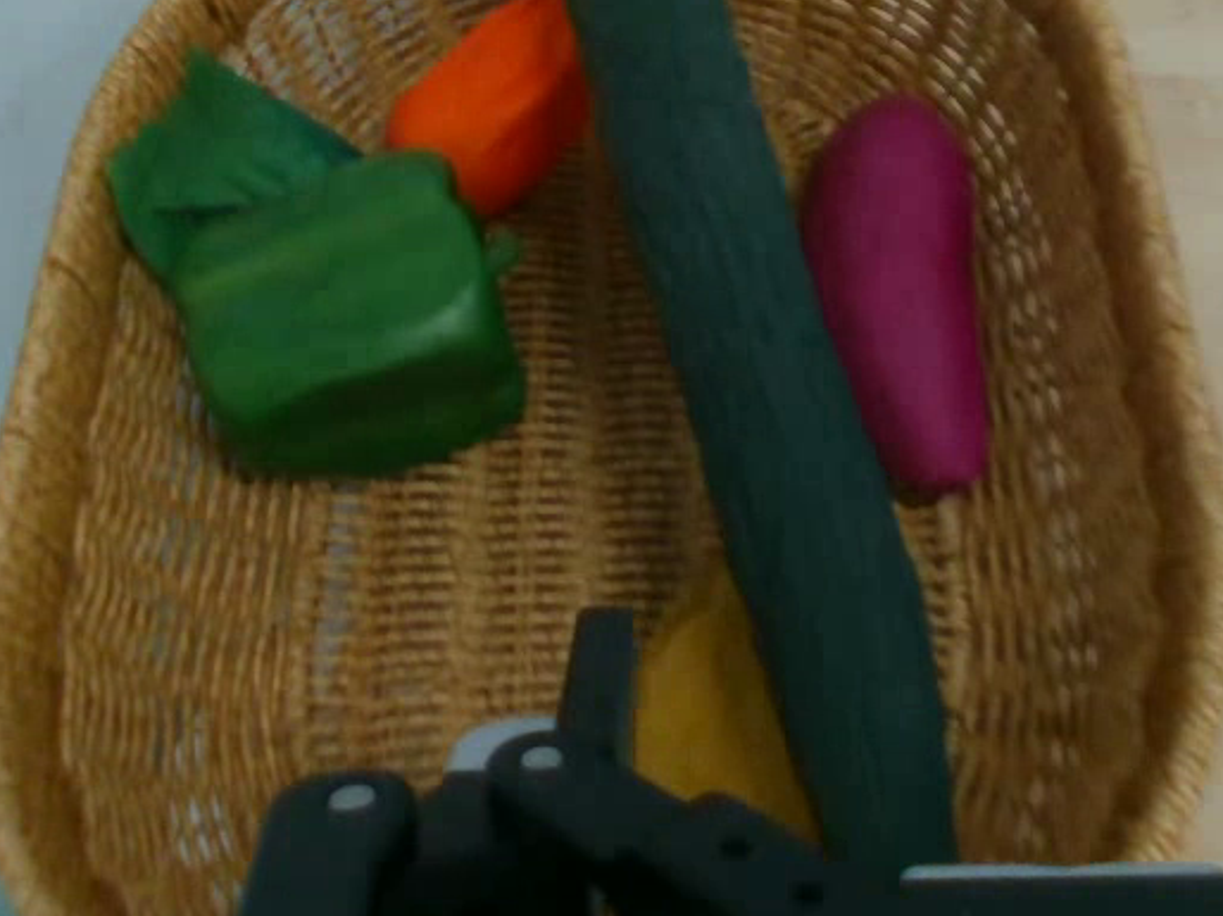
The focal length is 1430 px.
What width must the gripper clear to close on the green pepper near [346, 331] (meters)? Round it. I'd put it at 0.08 m.
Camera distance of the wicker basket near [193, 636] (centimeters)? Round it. It's 36 cm away.
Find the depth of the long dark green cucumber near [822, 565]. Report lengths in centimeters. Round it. Roughly 27 cm from the viewpoint.
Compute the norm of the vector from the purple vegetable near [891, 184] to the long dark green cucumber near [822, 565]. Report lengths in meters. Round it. Looks like 0.14 m.
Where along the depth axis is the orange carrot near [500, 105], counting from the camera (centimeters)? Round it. The orange carrot near [500, 105] sits about 40 cm away.
